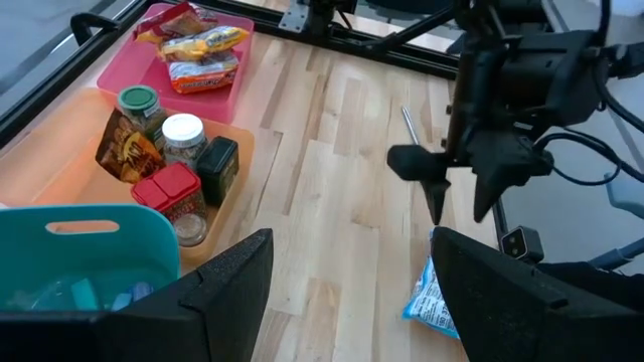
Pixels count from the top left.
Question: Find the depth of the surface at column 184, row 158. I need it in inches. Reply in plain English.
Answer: Looking through the camera, the surface at column 184, row 158 is about 15.3 inches away.

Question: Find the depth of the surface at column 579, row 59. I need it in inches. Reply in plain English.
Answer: Looking through the camera, the surface at column 579, row 59 is about 10.3 inches away.

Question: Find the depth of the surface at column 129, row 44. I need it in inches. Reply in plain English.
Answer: Looking through the camera, the surface at column 129, row 44 is about 20.8 inches away.

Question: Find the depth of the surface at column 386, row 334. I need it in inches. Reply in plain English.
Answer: Looking through the camera, the surface at column 386, row 334 is about 15.3 inches away.

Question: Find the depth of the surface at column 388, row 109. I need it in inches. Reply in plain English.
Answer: Looking through the camera, the surface at column 388, row 109 is about 25.1 inches away.

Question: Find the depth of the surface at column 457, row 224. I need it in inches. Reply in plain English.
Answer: Looking through the camera, the surface at column 457, row 224 is about 19.8 inches away.

